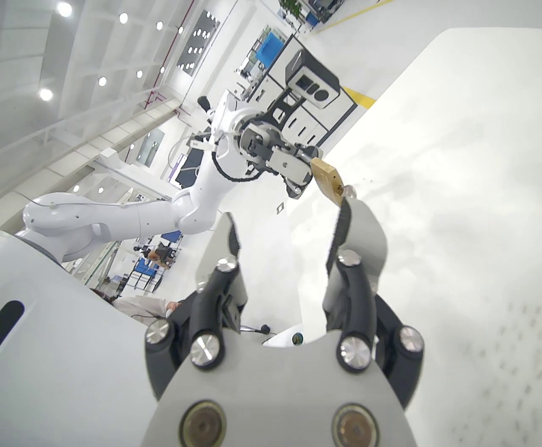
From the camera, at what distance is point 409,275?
259 millimetres

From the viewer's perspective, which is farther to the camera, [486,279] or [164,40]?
[164,40]

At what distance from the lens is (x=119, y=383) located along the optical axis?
270mm

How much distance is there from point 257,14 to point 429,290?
21.539 ft

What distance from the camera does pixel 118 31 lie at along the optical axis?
3234 mm

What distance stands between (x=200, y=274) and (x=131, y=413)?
352 millimetres

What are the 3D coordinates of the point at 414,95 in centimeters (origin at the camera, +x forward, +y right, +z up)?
(41.0, 29.1, 24.3)

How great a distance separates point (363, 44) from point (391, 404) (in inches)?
147.57

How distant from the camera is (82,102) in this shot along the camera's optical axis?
3.457m

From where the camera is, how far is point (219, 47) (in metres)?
4.927

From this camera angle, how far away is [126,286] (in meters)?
4.611

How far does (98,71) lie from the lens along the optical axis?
3397 mm

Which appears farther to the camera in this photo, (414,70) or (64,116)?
(64,116)

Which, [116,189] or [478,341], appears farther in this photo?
[116,189]

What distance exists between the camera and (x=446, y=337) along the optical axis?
0.197m

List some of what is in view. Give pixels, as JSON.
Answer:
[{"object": "silvery key", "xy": [349, 190]}]

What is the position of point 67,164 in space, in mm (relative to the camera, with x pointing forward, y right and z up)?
(3522, -3896, 893)

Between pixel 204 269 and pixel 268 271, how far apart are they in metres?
1.962
